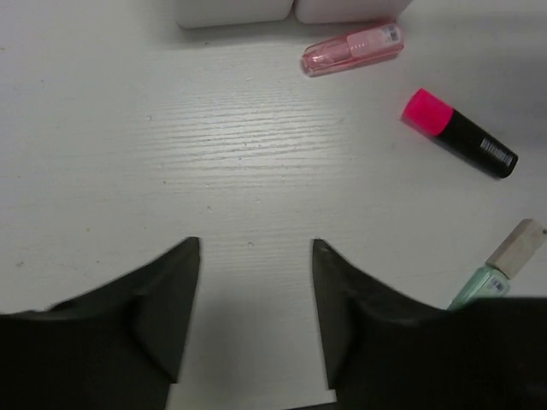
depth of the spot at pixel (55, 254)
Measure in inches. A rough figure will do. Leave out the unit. 10
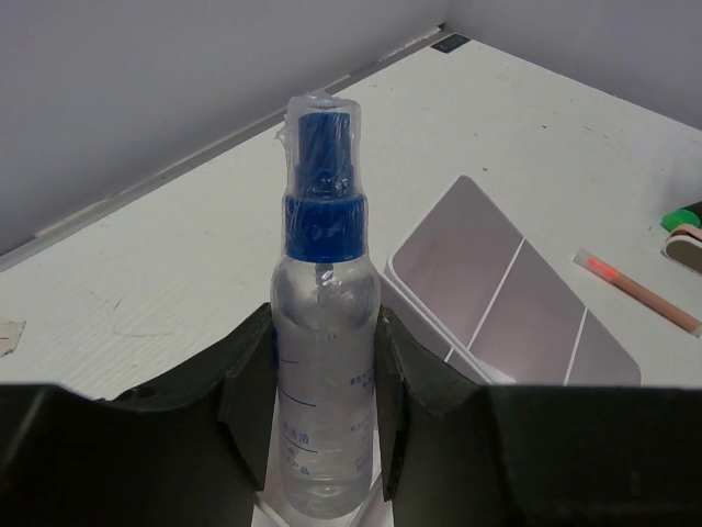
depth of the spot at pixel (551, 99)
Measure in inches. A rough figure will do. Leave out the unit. 26
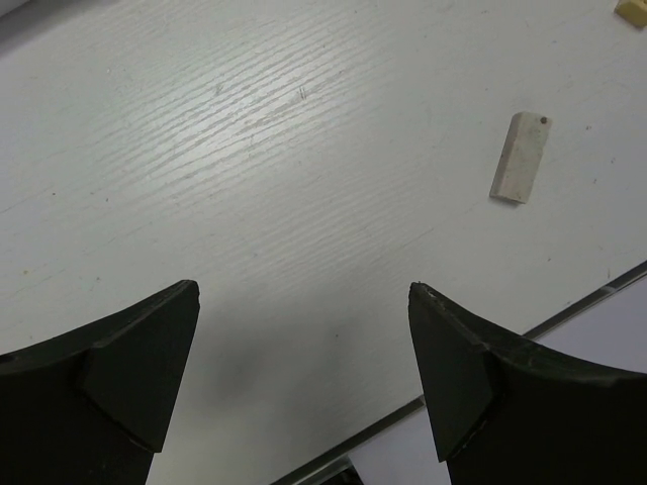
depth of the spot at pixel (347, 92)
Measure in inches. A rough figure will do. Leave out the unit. 9
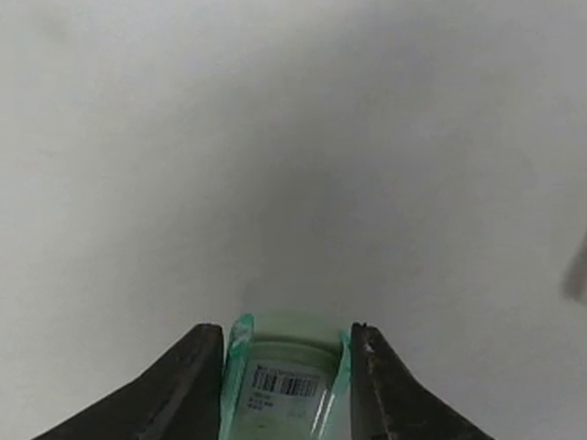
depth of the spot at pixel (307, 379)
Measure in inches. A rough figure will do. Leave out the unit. 5
